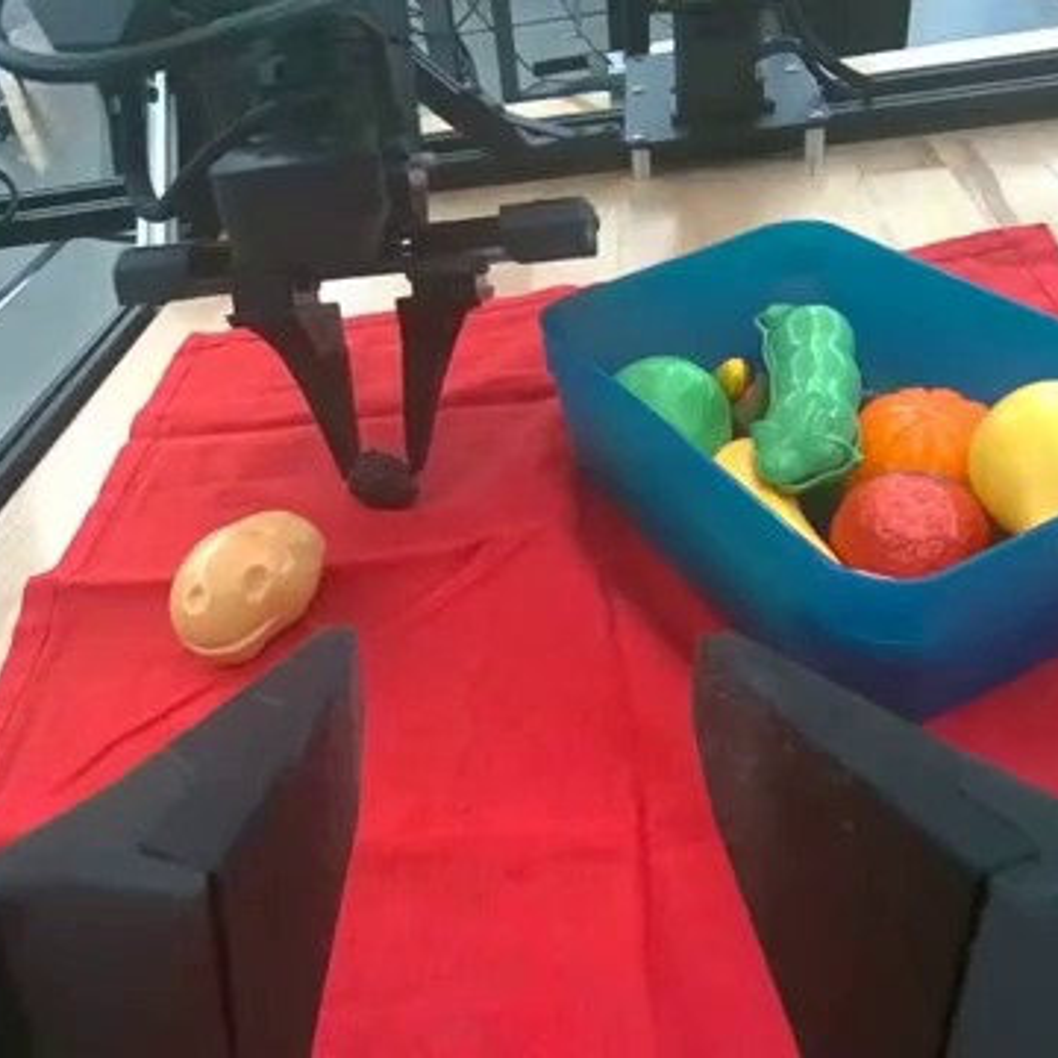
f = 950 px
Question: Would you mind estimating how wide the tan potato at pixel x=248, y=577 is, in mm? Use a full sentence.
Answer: The real-world width of the tan potato at pixel x=248, y=577 is close to 42 millimeters.

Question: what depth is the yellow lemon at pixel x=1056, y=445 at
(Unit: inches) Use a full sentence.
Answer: The yellow lemon at pixel x=1056, y=445 sits 10.1 inches from the camera.

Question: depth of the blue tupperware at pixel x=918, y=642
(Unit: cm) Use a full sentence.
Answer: The depth of the blue tupperware at pixel x=918, y=642 is 23.0 centimeters.

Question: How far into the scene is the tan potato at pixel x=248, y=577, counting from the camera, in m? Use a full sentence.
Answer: In this image, the depth of the tan potato at pixel x=248, y=577 is roughly 0.316 meters.

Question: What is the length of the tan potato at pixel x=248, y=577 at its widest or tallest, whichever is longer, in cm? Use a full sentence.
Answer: The estimate for the length of the tan potato at pixel x=248, y=577 is 5.9 centimeters.

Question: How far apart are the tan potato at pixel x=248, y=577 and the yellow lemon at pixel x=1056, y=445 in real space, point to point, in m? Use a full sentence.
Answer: The distance separating the tan potato at pixel x=248, y=577 and the yellow lemon at pixel x=1056, y=445 is roughly 0.243 meters.

